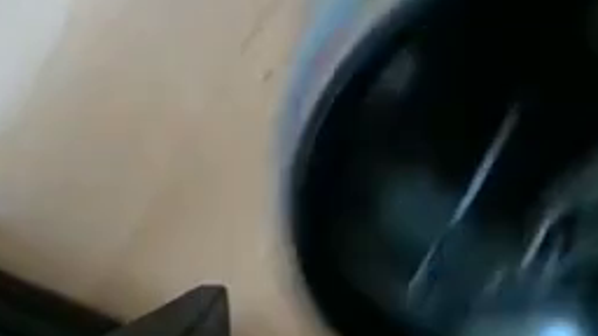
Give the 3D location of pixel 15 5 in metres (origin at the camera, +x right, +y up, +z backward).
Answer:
(-0.080, 0.046, -0.223)

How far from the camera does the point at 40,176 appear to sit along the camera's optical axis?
0.258m

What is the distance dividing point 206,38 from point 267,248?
82 millimetres

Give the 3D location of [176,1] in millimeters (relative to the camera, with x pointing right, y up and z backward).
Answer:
(-34, 47, -218)

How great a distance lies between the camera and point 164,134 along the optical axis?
245 mm

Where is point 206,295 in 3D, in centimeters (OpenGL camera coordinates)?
(-1.2, -1.7, -10.2)

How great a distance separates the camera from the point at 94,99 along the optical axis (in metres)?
0.239

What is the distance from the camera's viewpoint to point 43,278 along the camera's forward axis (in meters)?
0.285

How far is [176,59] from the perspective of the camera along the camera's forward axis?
0.229 meters

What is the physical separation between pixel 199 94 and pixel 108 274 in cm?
8.6

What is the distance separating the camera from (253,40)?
22.4 centimetres

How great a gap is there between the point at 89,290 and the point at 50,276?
15 millimetres

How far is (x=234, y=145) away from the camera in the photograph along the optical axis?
0.246 meters

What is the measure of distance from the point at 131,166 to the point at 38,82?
1.53 inches

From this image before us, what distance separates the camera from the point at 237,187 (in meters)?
0.256

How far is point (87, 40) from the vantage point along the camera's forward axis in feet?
0.746
